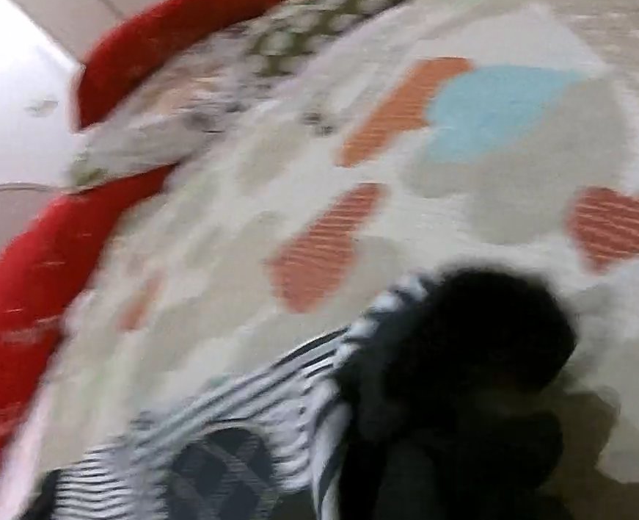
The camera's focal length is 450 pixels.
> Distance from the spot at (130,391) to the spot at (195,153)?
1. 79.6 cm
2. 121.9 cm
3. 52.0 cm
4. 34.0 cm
3
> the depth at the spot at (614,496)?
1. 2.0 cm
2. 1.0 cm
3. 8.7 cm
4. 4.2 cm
3
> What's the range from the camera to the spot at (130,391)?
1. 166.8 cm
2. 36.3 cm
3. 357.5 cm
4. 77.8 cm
2
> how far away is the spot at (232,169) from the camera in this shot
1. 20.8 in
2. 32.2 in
1
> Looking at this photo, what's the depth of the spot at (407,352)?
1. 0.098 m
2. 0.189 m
1
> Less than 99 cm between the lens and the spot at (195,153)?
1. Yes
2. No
1
